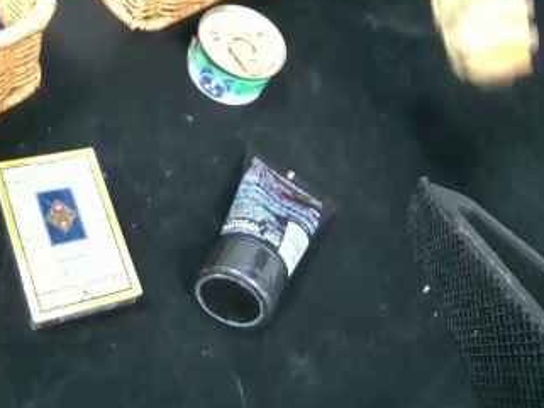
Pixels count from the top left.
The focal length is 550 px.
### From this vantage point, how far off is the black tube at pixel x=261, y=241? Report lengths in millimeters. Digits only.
314

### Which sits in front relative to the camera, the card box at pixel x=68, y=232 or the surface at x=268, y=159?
card box at pixel x=68, y=232

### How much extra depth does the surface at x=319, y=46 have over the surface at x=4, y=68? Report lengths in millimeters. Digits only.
181

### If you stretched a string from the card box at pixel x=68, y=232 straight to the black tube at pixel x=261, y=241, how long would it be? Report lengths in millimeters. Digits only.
109

